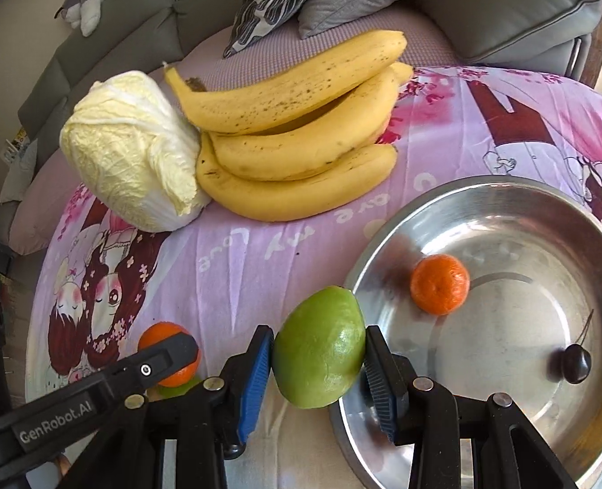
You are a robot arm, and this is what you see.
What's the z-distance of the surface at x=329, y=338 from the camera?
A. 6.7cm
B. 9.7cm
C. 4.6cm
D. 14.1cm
B.
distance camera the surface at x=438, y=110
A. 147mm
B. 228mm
B.
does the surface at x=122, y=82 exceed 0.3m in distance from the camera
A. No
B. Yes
A.
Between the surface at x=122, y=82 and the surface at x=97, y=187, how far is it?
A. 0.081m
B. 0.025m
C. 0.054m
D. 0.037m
A.
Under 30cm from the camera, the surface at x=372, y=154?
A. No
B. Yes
B.
